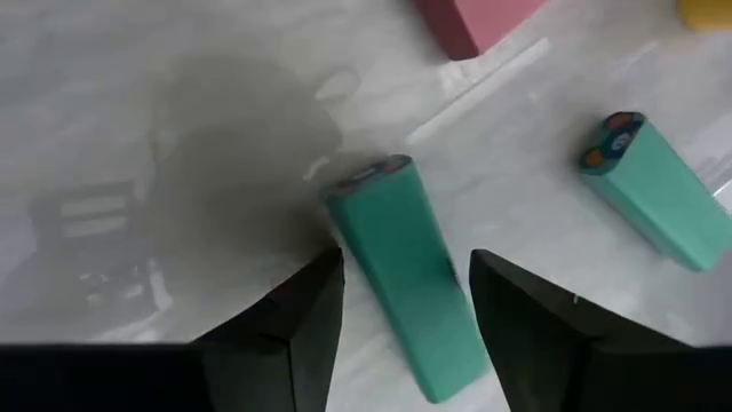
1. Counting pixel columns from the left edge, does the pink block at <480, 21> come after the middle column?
yes
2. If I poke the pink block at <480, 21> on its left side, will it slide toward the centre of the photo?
no
